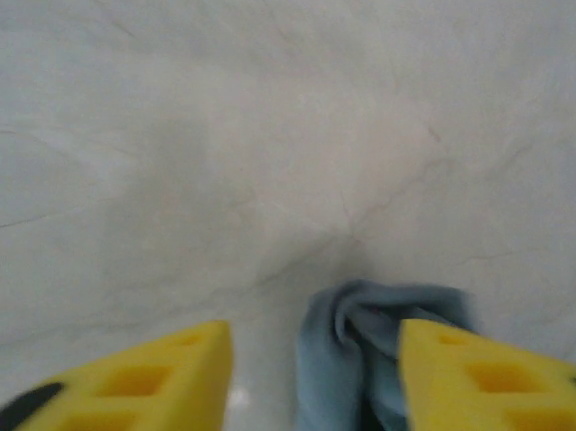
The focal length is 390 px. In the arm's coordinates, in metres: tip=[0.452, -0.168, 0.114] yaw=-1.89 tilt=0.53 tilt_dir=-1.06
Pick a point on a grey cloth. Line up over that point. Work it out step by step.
Grey cloth: at (349, 388)
Where the gripper would land: (242, 258)
Offset right in the picture ~ 0.035 m
Offset up in the picture ~ -0.048 m
Picture right, in the arm's axes = (cos(yaw), sin(yaw)) = (cos(-1.89), sin(-1.89)) = (-0.314, -0.949)
Picture up, in the arm's axes = (-sin(yaw), cos(yaw)) = (0.949, -0.314)
Move = offset right * picture right + offset up * picture up = 0.035 * (-0.314, -0.949) + (-0.048) * (0.949, -0.314) = (-0.057, -0.018) m
New position = tip + move = (0.452, -0.168) + (-0.057, -0.018) = (0.395, -0.186) m
Length of the move = sqrt((-0.057)**2 + (-0.018)**2) = 0.060 m
Lined up to begin with (within 0.02 m)? 0.060 >= 0.02, so no
